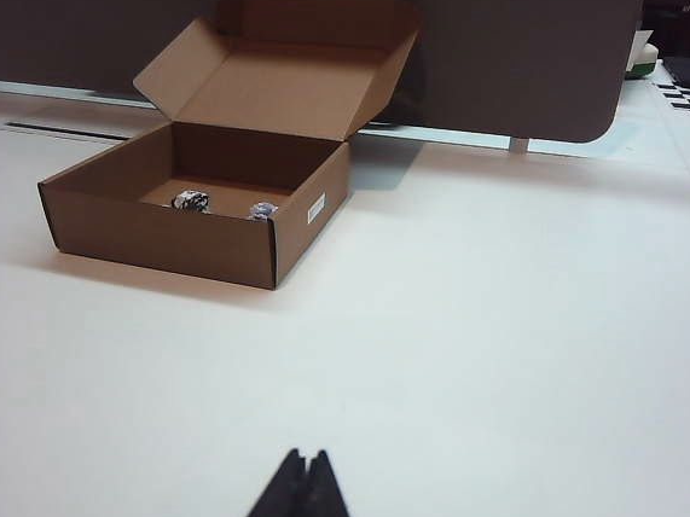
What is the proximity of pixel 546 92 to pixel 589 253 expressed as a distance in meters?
0.26

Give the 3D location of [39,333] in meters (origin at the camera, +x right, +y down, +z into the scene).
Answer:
(-0.207, 0.051, 0.382)

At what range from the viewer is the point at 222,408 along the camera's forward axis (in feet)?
1.06

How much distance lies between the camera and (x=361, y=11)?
655mm

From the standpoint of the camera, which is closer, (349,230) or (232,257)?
(232,257)

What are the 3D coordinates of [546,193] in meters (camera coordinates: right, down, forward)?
(0.219, -0.070, 0.592)

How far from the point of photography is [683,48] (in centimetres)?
249.5

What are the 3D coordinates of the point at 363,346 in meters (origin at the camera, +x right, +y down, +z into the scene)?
(0.012, 0.060, 0.373)

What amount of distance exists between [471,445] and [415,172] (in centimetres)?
39.6

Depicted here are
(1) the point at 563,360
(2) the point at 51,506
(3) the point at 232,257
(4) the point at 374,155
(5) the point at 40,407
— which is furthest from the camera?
(4) the point at 374,155

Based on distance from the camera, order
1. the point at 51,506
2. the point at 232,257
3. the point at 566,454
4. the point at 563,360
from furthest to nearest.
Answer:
the point at 232,257, the point at 563,360, the point at 566,454, the point at 51,506

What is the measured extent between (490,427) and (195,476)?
16.3 centimetres

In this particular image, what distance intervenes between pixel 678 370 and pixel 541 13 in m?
0.43

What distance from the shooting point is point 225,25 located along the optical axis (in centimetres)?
71.3

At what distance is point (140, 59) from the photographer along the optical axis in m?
0.81

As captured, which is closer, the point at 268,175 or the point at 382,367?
the point at 382,367

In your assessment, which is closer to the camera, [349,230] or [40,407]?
[40,407]

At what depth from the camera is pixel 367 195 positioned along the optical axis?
58.3 centimetres

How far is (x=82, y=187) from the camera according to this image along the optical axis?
496mm

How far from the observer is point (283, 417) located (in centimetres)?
31.8

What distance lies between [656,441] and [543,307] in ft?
0.42

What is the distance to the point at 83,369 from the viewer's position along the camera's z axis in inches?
13.87

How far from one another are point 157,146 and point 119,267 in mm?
183
